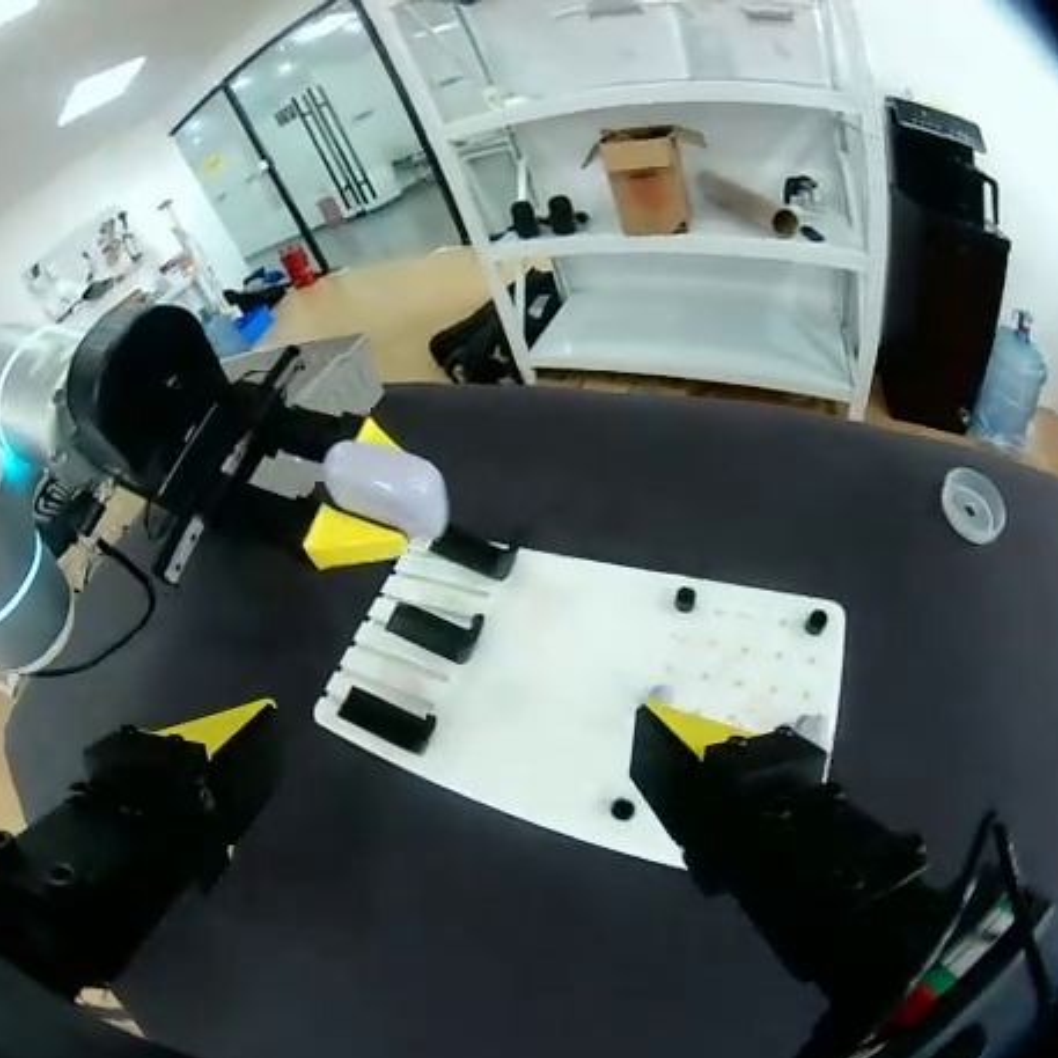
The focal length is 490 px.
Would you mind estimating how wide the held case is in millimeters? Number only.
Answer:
29
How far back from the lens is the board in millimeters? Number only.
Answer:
264
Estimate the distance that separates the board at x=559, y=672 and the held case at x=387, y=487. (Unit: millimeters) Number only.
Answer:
148
